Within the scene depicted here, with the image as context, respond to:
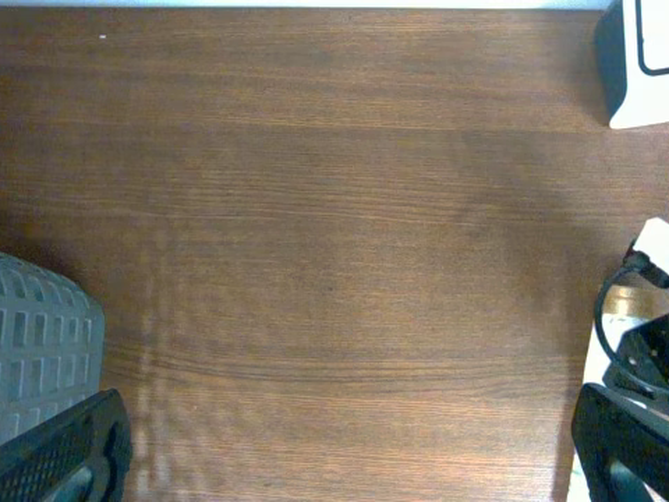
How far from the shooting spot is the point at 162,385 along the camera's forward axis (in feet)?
1.494

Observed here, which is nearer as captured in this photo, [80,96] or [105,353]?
[105,353]

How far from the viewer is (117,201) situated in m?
0.496

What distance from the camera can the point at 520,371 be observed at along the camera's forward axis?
0.430 metres

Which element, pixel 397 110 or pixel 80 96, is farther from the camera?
pixel 80 96

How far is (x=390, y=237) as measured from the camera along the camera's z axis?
0.465 metres

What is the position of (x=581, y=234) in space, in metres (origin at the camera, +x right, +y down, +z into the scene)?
(0.253, -0.016, 0.450)

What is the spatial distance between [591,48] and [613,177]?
15.2cm

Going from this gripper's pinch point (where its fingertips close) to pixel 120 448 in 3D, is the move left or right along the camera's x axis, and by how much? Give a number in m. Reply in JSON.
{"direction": "left", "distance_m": 0.049}

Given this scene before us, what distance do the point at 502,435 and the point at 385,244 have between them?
0.216 metres

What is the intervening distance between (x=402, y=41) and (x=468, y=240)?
23.9 cm

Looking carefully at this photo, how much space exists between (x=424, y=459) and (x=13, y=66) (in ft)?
2.059

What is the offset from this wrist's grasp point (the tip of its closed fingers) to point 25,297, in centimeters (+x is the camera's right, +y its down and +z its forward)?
(-23.0, 0.0, 24.5)

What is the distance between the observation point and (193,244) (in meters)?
0.480

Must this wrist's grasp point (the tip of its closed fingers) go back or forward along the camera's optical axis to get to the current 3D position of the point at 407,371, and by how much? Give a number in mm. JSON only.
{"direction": "forward", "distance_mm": 344}

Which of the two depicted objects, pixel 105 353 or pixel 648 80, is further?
pixel 105 353

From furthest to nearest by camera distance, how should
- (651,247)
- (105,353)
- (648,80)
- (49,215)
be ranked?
(49,215)
(105,353)
(648,80)
(651,247)

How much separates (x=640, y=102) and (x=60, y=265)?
2.003 ft

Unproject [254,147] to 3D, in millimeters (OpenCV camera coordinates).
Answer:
(-86, -113, 496)

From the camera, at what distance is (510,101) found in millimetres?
483

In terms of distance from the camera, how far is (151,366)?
1.509 ft

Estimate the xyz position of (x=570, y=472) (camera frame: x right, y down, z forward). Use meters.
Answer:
(0.221, 0.207, 0.410)

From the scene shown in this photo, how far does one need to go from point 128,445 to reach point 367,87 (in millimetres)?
464

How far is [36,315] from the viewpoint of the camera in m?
0.352

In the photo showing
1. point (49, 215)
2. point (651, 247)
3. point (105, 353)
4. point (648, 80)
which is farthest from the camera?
point (49, 215)

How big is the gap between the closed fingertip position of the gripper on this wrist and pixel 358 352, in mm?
358

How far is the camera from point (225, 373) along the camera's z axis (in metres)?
0.453
